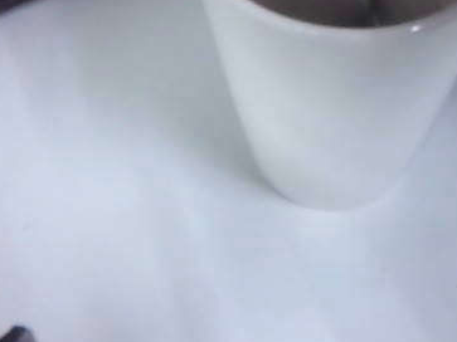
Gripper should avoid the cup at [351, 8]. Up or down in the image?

down

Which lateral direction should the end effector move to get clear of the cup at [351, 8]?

left

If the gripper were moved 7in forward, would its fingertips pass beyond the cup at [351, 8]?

Yes.

